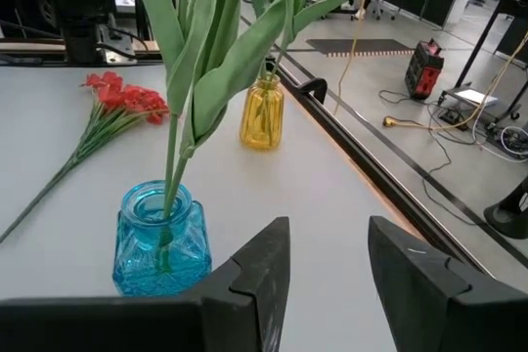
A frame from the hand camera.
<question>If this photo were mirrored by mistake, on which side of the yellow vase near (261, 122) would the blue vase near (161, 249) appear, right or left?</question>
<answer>right</answer>
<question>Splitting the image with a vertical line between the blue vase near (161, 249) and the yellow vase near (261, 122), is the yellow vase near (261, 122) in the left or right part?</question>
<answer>right</answer>
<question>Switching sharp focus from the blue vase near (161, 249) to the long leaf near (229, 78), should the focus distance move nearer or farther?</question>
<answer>nearer</answer>
